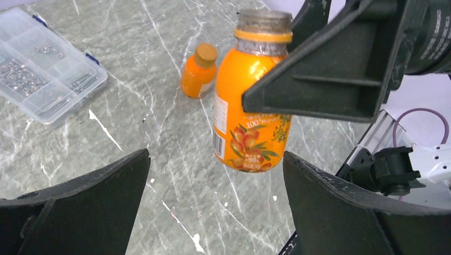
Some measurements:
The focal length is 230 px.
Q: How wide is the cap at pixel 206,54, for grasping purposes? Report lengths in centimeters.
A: 4
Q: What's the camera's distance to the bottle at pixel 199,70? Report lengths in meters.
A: 0.43
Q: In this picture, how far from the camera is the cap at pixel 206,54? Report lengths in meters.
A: 0.41
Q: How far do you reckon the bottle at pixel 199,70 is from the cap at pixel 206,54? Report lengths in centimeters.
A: 3
